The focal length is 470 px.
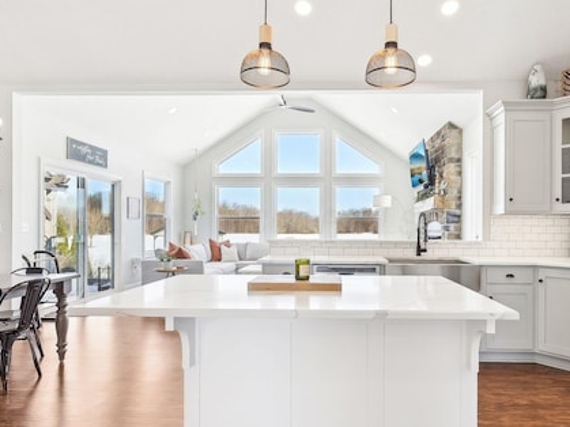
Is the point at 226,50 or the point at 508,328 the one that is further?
the point at 226,50

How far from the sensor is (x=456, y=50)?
4170mm

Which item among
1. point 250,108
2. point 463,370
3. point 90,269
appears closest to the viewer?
point 463,370

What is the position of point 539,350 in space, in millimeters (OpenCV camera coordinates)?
(2102, 1130, 3705)

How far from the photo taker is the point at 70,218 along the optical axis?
6.48 meters

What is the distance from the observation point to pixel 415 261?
4.25 metres

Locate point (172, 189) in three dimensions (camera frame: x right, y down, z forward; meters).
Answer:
(-2.30, -0.49, 10.07)

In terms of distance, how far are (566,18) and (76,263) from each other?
20.9 feet

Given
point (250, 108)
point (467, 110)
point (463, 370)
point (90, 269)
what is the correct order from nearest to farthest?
point (463, 370)
point (467, 110)
point (90, 269)
point (250, 108)

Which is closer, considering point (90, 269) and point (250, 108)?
point (90, 269)

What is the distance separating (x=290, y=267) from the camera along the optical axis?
4.20m

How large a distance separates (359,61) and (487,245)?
2122mm

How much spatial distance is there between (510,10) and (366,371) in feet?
10.8

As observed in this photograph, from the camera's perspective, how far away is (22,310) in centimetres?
356

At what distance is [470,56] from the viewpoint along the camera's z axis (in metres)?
4.19

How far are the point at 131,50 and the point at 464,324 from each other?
13.1 feet

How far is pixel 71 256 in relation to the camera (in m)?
6.57

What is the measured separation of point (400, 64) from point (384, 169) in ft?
25.2

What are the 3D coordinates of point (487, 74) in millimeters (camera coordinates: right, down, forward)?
(1917, -1317, 4323)

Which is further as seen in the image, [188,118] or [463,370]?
[188,118]

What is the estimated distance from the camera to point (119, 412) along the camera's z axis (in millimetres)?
3040

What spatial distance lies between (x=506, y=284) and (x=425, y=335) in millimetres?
2190

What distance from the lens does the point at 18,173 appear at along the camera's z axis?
518 cm
